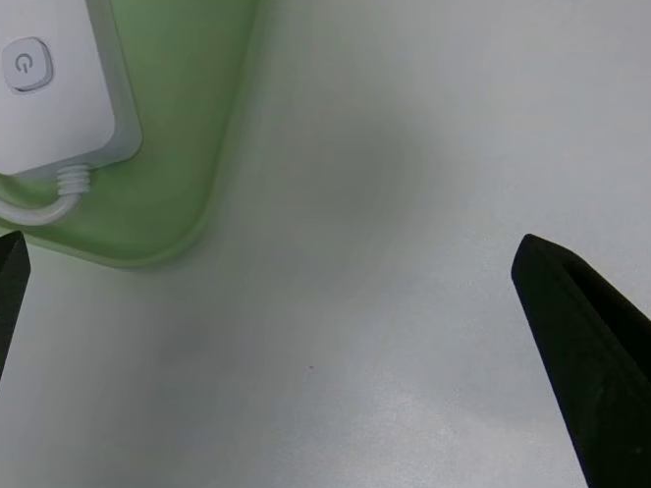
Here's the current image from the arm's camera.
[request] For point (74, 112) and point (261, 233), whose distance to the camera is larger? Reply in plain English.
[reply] Given point (74, 112) and point (261, 233), the farther one from the lens is point (261, 233).
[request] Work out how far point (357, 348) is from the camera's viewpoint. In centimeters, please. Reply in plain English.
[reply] Point (357, 348) sits 23.5 cm from the camera.
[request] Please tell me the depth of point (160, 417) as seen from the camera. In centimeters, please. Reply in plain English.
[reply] The distance from the camera to point (160, 417) comes out to 23.7 cm.
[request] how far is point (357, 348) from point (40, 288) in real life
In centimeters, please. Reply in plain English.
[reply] Between point (40, 288) and point (357, 348), the distance is 12.4 cm.
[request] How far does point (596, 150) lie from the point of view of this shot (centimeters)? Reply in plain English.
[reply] As far as I can tell, point (596, 150) is 23.2 cm from the camera.
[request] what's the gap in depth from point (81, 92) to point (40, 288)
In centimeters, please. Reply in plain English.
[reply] Seen from the camera, point (40, 288) lies further off than point (81, 92) by about 3.5 cm.
